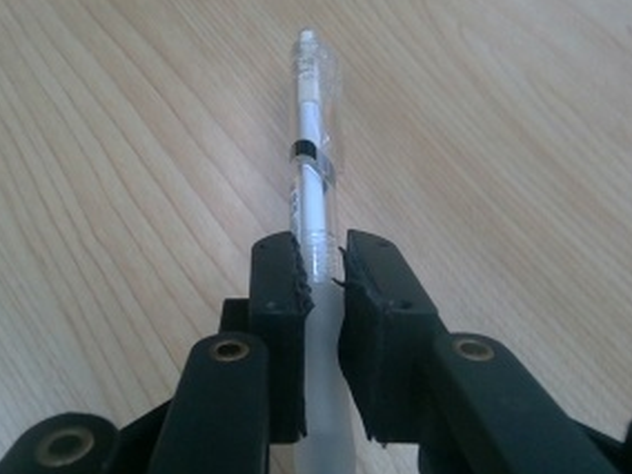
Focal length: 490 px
Operator: Let me know the depth of pixel (553,310).
Robot: 14.3 cm
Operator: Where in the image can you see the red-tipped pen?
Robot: not in frame
Operator: 20 cm: is pixel (499,281) farther than that from the camera? Write 1 for yes and 0 for no.
Robot: 0
Operator: Give the depth of the pen relative to the camera.
Robot: 11.5 cm
